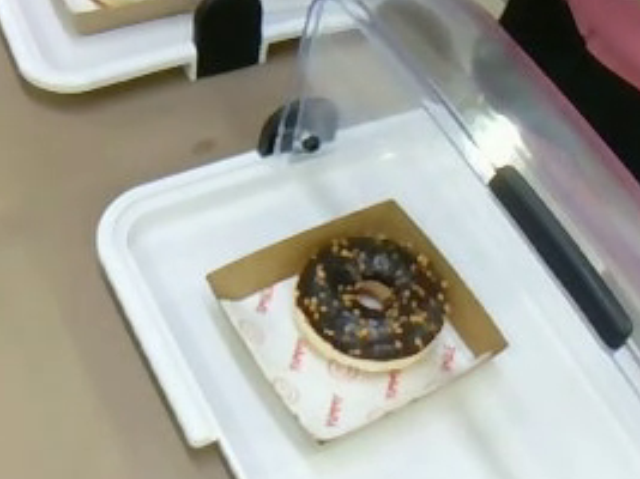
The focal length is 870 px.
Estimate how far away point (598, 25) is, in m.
0.705
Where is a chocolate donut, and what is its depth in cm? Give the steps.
Location: (370, 300)
Edge pixels: (296, 304), (444, 304)
Size in pixels = 444 - 296 = 148 px
Actual size ≈ 9.1 cm
Depth = focal length * actual size / size in pixels = 870 * 9.1 / 148 = 53.5 cm
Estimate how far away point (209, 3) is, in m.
0.589
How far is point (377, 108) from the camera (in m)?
0.586
